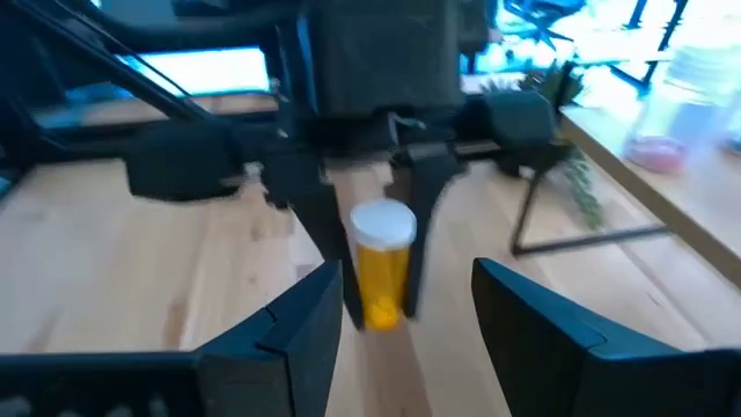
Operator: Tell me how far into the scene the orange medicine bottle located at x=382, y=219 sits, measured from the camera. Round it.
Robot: approximately 16 cm
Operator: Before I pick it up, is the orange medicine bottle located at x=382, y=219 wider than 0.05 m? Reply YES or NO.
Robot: NO
